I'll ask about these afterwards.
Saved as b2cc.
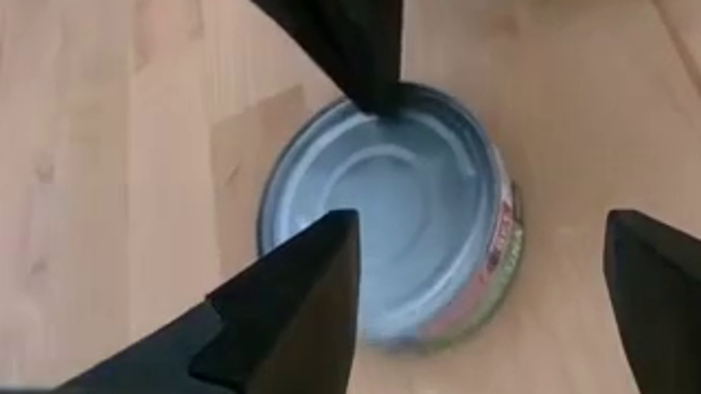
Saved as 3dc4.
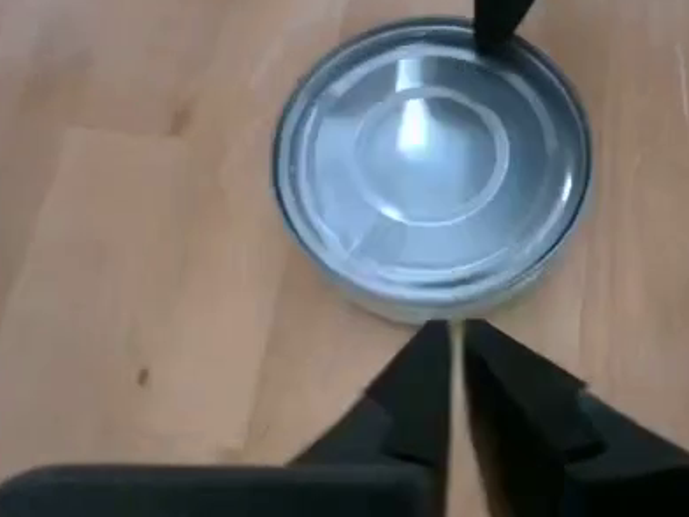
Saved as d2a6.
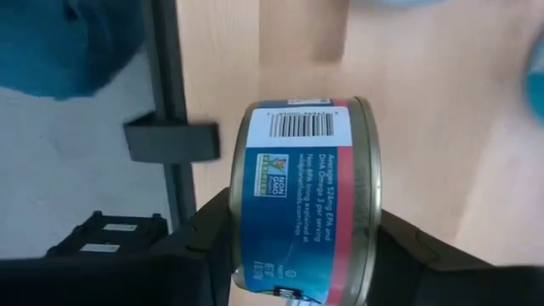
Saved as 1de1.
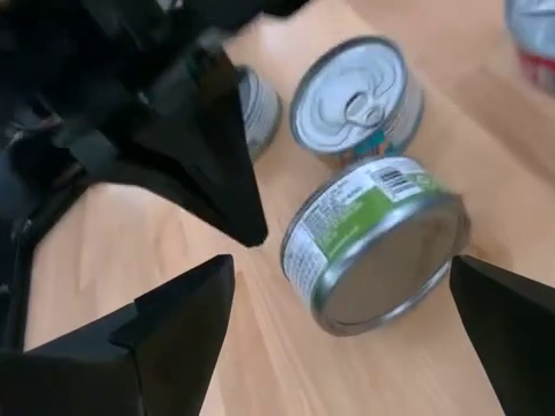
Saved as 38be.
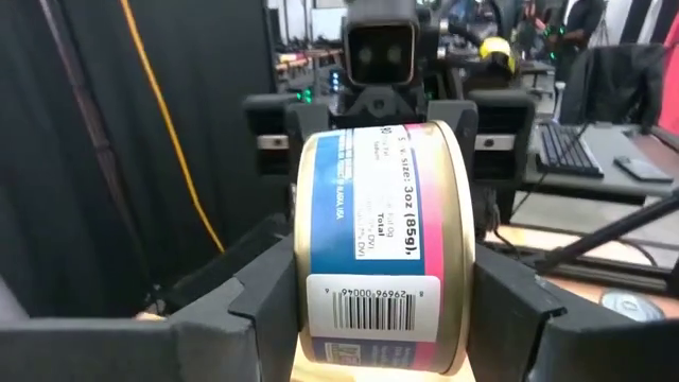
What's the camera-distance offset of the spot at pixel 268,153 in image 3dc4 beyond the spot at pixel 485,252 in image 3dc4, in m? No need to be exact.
About 0.06 m.
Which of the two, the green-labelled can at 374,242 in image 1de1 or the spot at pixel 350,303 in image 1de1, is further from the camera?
The more distant is the spot at pixel 350,303 in image 1de1.
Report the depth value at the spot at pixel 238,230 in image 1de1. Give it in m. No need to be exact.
About 0.18 m.
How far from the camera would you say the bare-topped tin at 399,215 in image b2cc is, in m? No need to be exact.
About 0.22 m from the camera.
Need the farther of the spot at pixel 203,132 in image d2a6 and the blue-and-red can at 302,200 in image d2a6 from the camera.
The spot at pixel 203,132 in image d2a6 lies farther out.
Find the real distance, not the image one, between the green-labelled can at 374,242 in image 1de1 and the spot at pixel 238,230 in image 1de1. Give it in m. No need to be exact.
Looks like 0.07 m.
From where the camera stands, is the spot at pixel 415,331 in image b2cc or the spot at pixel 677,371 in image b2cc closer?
It's the spot at pixel 677,371 in image b2cc.
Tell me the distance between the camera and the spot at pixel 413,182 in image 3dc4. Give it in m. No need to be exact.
Around 0.15 m.
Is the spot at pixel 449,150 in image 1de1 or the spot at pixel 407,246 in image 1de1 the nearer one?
The spot at pixel 407,246 in image 1de1, by the look of it.
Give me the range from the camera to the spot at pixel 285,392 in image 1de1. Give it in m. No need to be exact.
Roughly 0.23 m.
